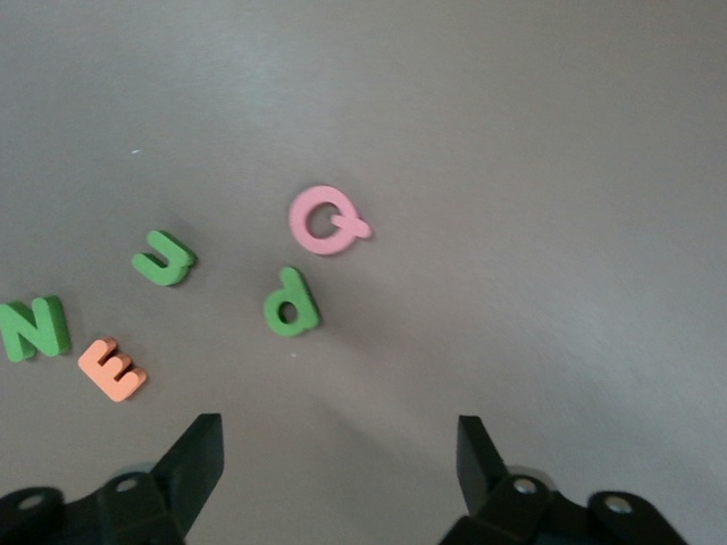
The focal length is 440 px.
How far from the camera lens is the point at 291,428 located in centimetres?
23.5

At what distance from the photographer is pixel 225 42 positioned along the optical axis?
213mm

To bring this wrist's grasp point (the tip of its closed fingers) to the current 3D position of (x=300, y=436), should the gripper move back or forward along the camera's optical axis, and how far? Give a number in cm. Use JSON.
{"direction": "forward", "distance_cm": 7.1}

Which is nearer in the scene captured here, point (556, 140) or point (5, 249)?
point (556, 140)

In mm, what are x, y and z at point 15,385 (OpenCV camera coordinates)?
(-195, 60, 241)

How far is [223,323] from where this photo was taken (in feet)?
0.755

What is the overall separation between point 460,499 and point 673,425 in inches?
4.55

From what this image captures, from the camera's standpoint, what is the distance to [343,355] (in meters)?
0.228

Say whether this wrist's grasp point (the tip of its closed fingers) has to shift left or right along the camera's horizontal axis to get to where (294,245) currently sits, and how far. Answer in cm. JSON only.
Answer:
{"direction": "left", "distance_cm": 2.6}

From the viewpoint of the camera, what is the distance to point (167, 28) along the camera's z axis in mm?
213

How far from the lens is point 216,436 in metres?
0.149

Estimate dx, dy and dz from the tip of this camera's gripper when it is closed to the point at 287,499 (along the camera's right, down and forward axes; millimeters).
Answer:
(-33, 59, 76)

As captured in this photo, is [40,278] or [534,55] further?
[40,278]

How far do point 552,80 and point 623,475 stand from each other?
0.203 m

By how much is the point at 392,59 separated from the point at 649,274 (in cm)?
16.3

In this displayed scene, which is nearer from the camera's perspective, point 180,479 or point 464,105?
point 180,479

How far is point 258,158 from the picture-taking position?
219 mm

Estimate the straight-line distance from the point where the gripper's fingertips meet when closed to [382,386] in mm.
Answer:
68

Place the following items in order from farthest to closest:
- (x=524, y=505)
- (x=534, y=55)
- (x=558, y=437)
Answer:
(x=558, y=437), (x=534, y=55), (x=524, y=505)

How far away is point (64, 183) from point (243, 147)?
9.7cm

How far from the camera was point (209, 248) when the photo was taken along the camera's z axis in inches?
8.88

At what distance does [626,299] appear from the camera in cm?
21.7

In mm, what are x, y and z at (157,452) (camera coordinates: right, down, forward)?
(-116, 97, 241)

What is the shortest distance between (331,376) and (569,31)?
203 mm

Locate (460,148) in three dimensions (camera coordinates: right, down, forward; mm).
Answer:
(45, -63, 213)

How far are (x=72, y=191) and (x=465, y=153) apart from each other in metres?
0.201

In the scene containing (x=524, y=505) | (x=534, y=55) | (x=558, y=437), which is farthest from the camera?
(x=558, y=437)
